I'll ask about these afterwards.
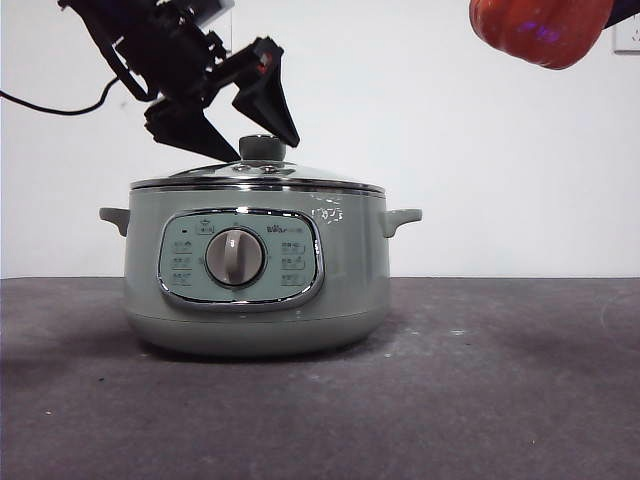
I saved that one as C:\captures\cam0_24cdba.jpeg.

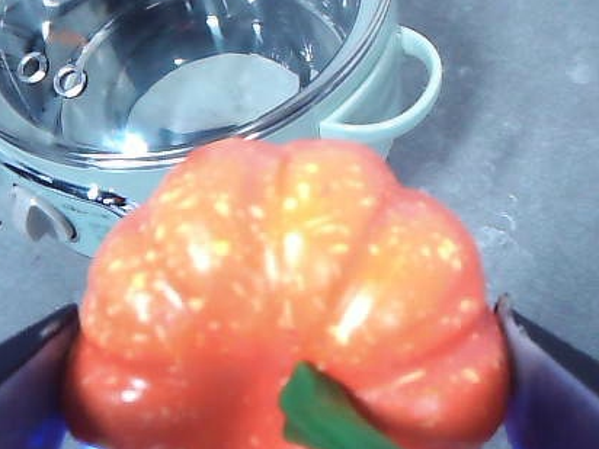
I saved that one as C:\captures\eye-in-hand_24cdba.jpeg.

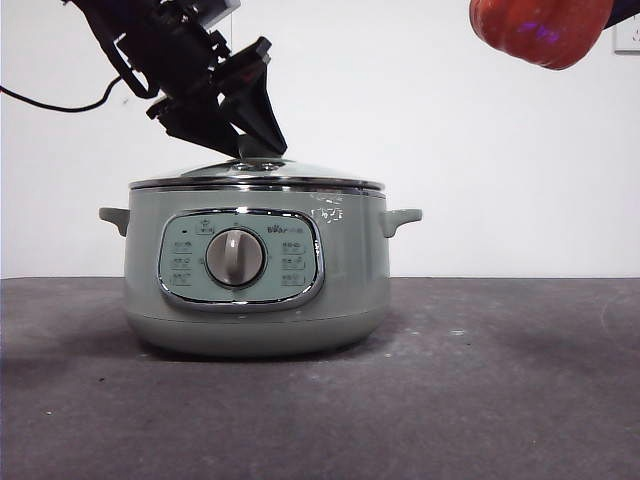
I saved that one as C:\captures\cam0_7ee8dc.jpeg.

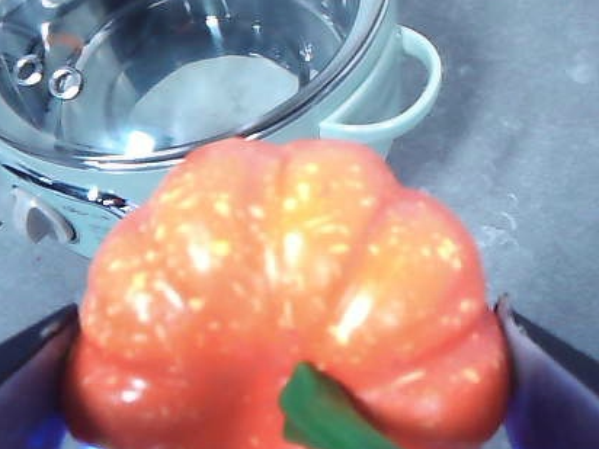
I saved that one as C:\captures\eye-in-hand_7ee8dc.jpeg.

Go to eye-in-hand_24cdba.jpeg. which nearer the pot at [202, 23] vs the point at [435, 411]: the point at [435, 411]
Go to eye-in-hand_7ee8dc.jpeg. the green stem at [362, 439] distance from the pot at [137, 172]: 22.8 cm
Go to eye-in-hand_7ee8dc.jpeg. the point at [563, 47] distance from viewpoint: 46.4 cm
